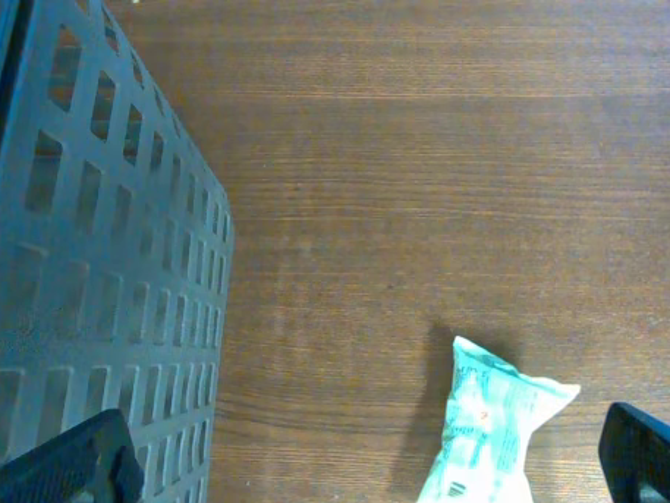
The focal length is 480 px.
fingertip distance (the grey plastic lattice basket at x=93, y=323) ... 5.1 in
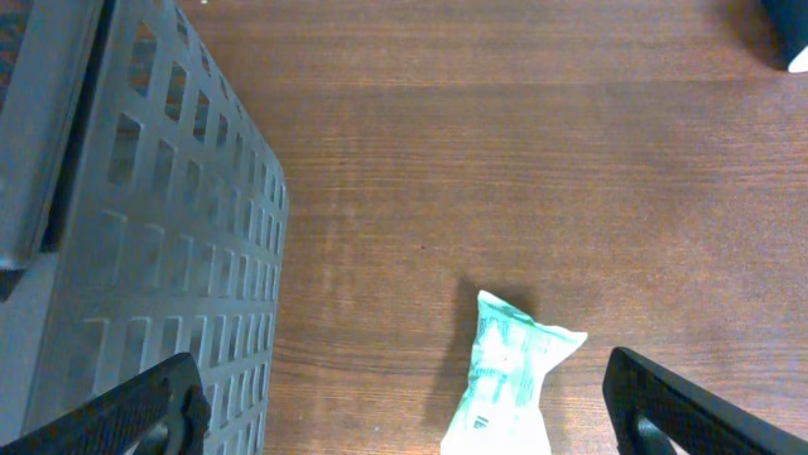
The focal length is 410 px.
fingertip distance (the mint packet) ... 9.3 in
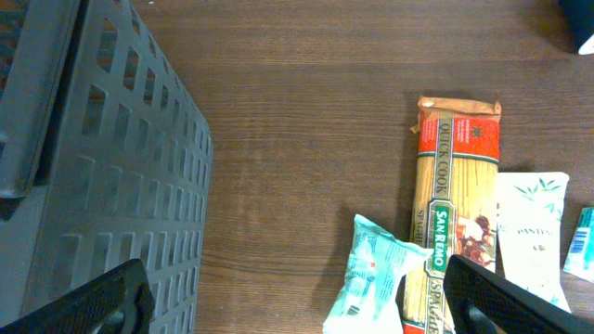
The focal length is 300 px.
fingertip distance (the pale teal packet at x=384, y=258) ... 9.4 in
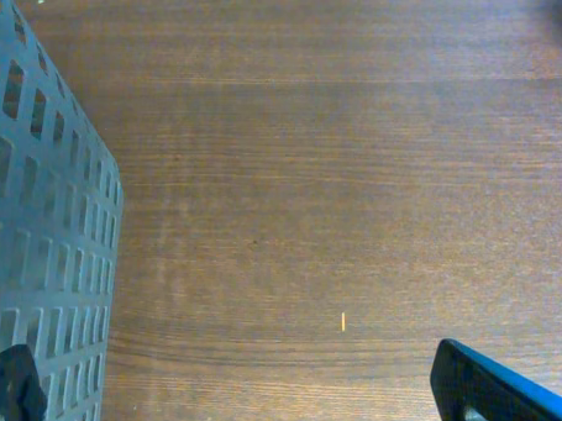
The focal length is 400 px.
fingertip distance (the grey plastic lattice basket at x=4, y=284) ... 5.0 in
